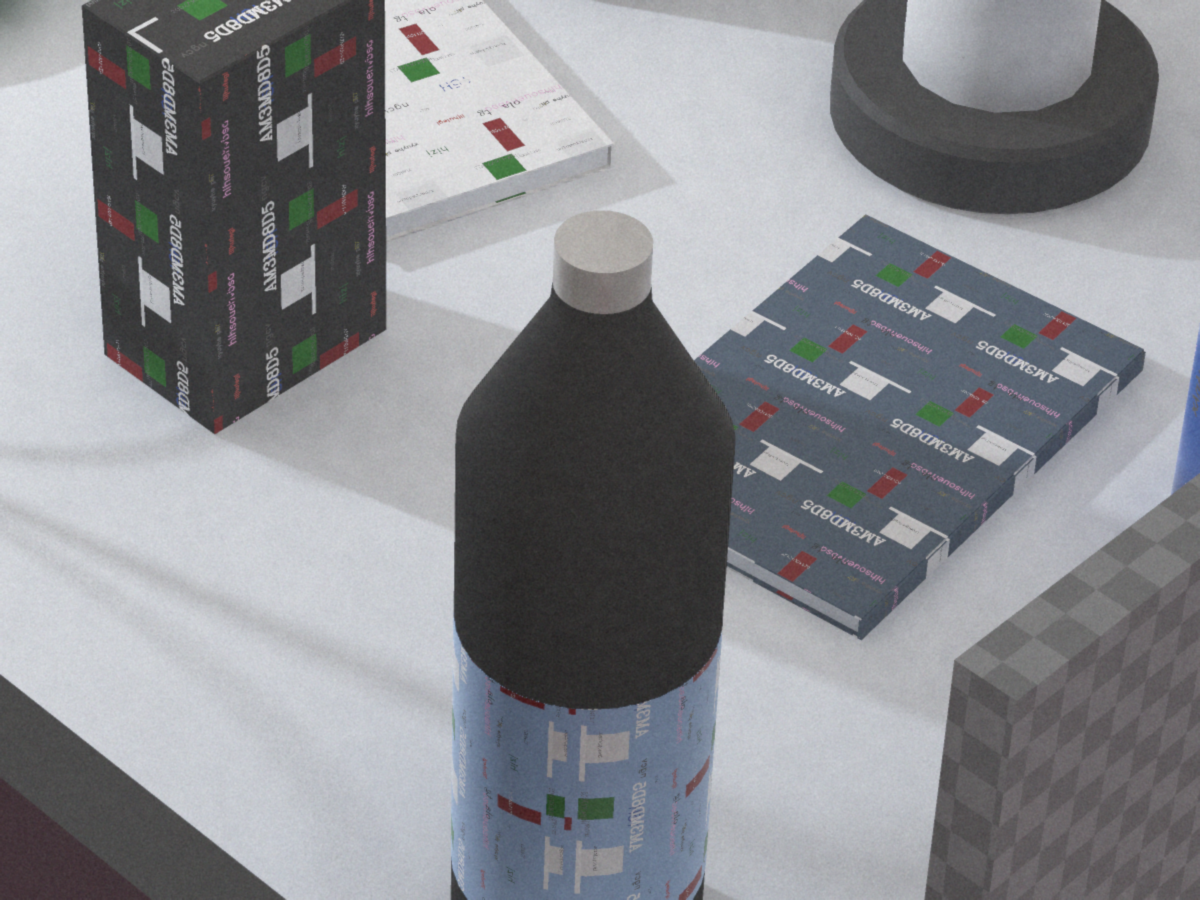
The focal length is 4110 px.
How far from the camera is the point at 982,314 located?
66.28 inches

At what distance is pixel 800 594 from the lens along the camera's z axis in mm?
1566

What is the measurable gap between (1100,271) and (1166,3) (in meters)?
0.199

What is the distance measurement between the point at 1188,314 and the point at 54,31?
0.519 metres

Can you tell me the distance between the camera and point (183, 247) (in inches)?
62.12

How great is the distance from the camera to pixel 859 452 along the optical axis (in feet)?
5.309

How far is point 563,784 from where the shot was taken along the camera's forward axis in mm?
1330

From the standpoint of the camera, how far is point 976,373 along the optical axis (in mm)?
1656

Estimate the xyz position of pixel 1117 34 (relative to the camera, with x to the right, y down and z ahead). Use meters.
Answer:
(0.226, -0.181, 1.791)

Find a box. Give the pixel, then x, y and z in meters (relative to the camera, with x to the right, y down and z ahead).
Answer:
(237, 192), at (-0.138, -0.098, 1.562)

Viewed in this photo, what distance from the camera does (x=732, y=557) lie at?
1.580 metres

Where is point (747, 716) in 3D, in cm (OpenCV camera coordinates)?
(5.5, 9.9, 152.3)

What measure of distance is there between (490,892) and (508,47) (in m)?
0.535

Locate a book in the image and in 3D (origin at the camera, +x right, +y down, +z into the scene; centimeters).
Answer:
(893,416), at (11.7, -1.3, 163.5)

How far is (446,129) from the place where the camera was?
1761mm

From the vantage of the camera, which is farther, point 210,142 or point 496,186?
point 496,186

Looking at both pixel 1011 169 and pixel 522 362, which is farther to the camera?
pixel 1011 169

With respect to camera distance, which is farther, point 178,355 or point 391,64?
point 391,64

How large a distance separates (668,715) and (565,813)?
0.166ft
